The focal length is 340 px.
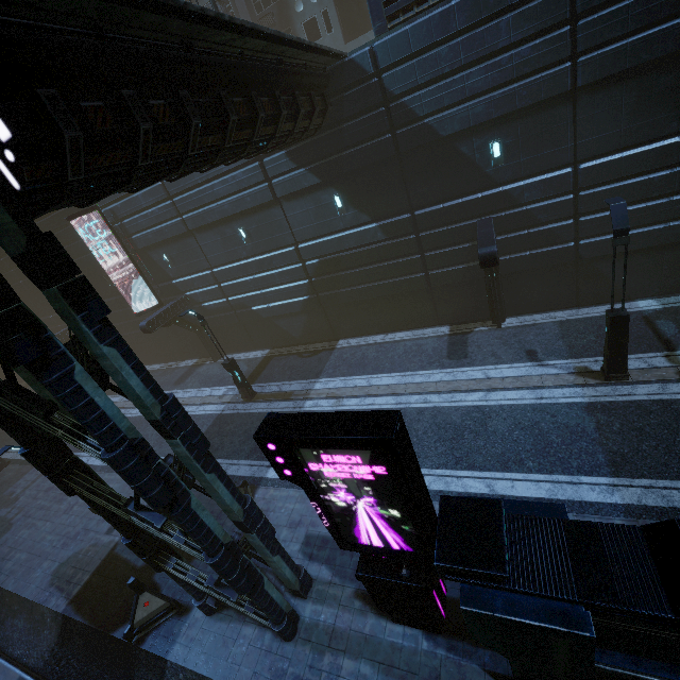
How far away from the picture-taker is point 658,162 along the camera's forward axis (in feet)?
37.5

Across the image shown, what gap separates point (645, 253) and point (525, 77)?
8.02m

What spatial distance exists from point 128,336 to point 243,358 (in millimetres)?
10697

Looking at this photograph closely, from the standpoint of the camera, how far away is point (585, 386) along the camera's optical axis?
37.5ft

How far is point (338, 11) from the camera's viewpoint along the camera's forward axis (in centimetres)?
2342

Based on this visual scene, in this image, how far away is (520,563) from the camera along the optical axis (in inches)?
193

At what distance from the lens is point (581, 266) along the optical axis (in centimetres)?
1408

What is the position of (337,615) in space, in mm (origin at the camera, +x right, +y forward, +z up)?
(-65, 8266, -6703)

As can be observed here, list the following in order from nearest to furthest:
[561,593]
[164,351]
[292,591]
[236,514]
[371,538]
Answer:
[561,593] → [371,538] → [236,514] → [292,591] → [164,351]

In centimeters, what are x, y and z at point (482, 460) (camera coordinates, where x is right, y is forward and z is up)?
(437, 1040, -369)

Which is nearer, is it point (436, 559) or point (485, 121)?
point (436, 559)

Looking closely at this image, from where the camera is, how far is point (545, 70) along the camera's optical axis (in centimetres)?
1116

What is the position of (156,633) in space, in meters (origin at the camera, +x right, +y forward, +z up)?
(-5.06, 9.38, -8.11)

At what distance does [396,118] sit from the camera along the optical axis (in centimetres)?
1298

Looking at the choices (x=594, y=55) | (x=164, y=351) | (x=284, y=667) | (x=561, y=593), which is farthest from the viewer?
(x=164, y=351)

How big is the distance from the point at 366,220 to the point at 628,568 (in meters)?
14.4

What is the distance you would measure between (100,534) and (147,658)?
5962mm

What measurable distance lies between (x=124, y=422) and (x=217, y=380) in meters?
16.5

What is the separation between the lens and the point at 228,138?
26.1ft

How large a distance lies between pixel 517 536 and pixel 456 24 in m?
14.5

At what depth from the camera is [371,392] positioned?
49.0 ft

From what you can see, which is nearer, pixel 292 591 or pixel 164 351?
pixel 292 591

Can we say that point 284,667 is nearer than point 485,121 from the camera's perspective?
Yes
